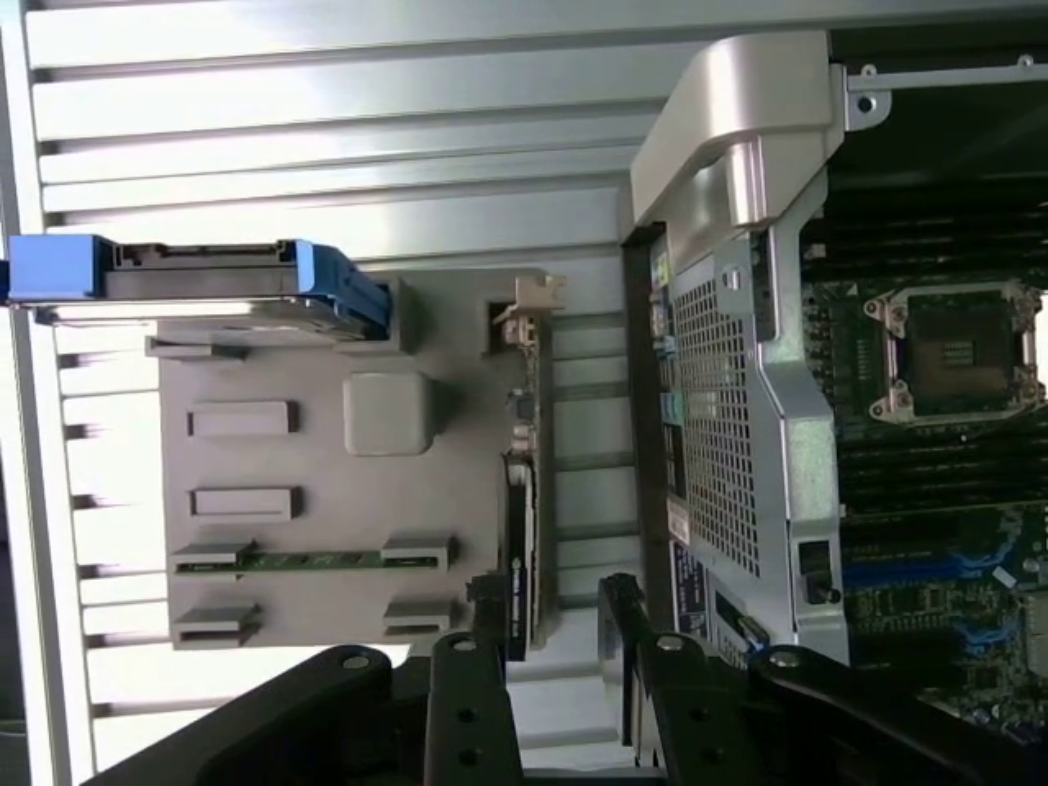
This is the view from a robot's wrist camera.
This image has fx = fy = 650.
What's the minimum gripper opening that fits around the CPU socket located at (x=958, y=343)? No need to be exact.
roughly 0.08 m
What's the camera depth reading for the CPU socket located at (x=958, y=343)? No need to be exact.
roughly 0.35 m
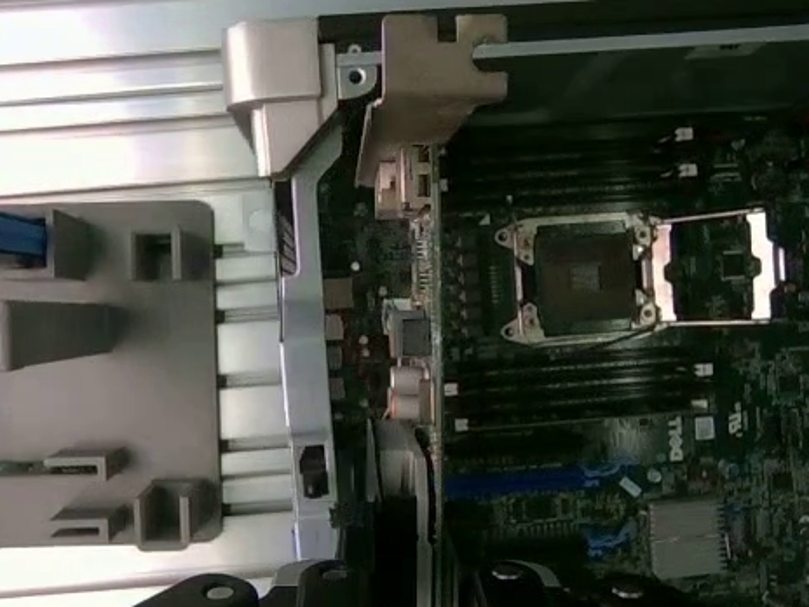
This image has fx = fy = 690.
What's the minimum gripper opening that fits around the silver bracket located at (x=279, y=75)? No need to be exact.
roughly 0.04 m
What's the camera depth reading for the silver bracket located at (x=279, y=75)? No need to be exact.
roughly 0.25 m
